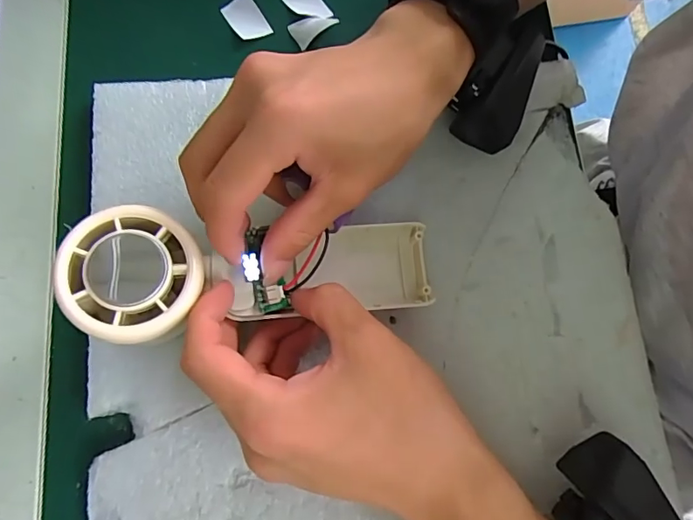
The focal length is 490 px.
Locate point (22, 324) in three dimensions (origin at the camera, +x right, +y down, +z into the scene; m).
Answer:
(-0.165, 0.033, 0.256)

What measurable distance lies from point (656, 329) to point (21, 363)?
0.340 metres

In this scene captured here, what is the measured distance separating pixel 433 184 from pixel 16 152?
0.770 feet

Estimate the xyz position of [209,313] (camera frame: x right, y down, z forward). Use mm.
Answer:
(-56, 22, 204)

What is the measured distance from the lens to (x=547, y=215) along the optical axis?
0.270 meters

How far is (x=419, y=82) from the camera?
0.669 feet

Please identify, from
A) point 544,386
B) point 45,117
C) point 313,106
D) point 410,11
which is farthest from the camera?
point 45,117

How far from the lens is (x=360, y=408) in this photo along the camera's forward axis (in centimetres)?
18.4

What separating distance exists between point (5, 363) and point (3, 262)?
5.2cm

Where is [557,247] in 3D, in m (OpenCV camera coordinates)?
(0.115, -0.007, 0.268)

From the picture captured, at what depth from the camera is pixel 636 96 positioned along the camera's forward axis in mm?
331

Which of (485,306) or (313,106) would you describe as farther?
(485,306)

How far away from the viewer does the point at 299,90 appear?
0.176 metres

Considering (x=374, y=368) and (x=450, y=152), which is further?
(x=450, y=152)

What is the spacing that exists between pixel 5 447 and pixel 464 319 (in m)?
0.234

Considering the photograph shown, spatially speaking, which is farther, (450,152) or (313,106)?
(450,152)

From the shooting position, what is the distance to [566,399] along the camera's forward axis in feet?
0.830

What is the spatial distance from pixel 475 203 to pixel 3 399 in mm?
263

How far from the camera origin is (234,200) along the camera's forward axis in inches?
7.28

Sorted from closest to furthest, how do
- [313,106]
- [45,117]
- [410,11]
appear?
[313,106]
[410,11]
[45,117]

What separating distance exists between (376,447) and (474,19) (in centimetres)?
18.2

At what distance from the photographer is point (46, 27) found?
292mm

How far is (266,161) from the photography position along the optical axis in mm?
179
